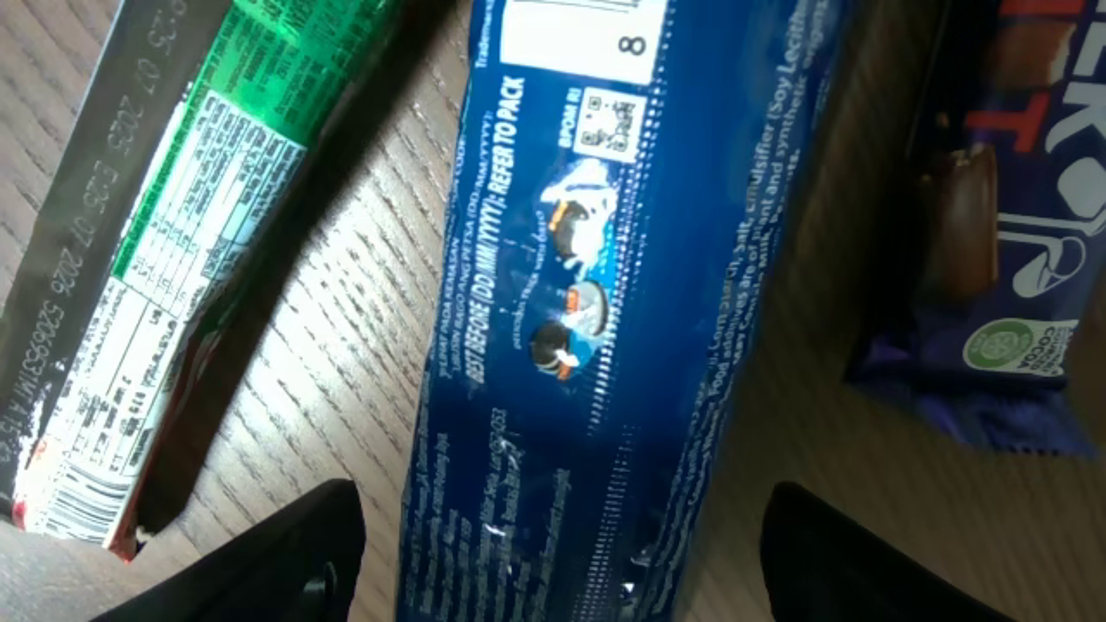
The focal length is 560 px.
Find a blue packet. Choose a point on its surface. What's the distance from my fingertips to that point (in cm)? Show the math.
Where the fingertips would meet: pixel (550, 511), depth ≈ 9.5 cm
Blue packet: pixel (647, 101), depth ≈ 6.1 cm
Forward = object depth - fingertip depth = 6.1 - 9.5 = -3.4 cm
Right of the fingertips ≈ 1.1 cm
Down from the fingertips ≈ -5.7 cm
Distance = √(forward² + right² + down²) = √((-3.4)² + 1.1² + (-5.7)²) = 6.7 cm
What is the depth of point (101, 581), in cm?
12.7
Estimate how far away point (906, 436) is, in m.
0.111
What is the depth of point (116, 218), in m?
0.081
